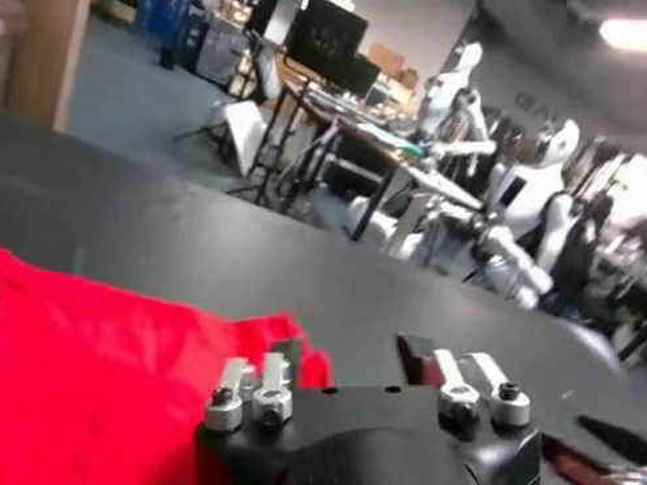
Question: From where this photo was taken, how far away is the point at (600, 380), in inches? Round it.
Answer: Around 26 inches

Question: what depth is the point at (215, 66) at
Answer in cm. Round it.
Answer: Around 561 centimetres

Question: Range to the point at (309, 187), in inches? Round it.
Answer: Around 139 inches

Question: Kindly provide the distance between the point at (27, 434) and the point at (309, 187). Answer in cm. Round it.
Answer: Around 336 centimetres

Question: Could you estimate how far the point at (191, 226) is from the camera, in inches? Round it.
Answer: Around 19 inches

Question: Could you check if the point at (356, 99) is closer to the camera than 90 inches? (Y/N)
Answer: N

